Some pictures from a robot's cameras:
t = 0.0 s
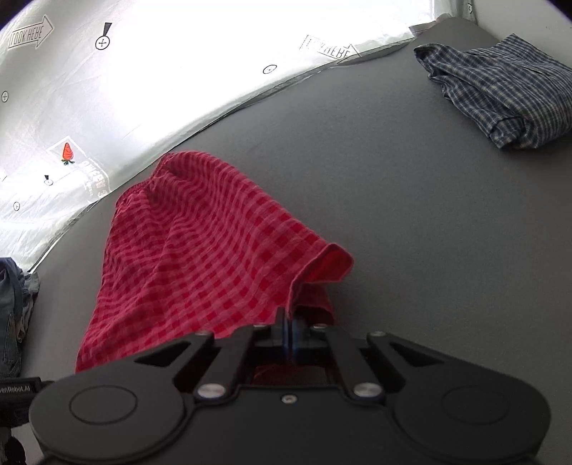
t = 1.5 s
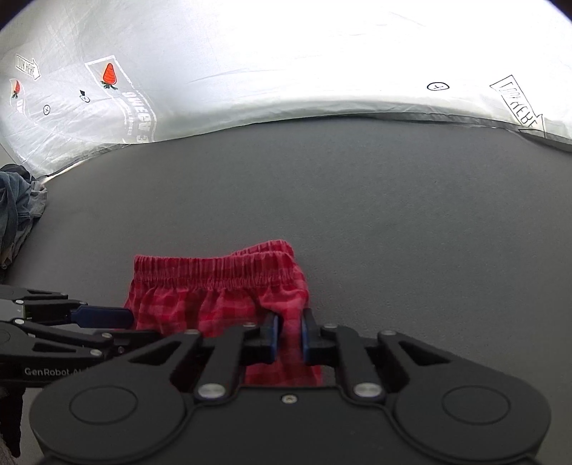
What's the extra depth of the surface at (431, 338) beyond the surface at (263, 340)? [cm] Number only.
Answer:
5.6
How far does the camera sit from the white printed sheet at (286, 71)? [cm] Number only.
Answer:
27.1
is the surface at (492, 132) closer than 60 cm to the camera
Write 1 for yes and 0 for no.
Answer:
1
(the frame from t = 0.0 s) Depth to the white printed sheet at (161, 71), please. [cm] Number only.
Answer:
35.7
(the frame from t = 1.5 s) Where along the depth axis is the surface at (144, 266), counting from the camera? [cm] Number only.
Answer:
17.3
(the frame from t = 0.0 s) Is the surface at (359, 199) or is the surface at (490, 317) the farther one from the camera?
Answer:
surface at (359, 199)
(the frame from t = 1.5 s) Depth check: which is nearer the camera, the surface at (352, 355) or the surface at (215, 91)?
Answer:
surface at (352, 355)
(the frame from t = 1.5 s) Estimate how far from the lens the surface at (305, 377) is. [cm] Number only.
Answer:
12.9
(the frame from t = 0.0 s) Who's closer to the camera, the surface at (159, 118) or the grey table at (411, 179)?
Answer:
grey table at (411, 179)
